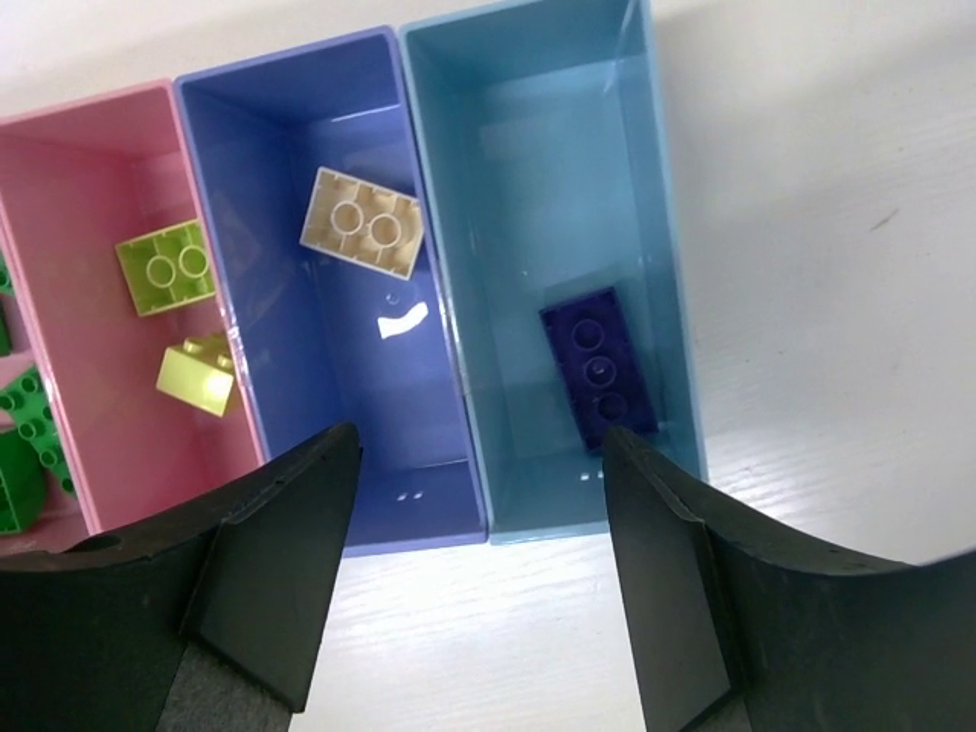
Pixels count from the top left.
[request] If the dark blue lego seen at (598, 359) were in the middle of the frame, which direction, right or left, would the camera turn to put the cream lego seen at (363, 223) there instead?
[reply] left
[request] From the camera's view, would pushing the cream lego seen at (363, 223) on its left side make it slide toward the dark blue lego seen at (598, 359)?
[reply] yes
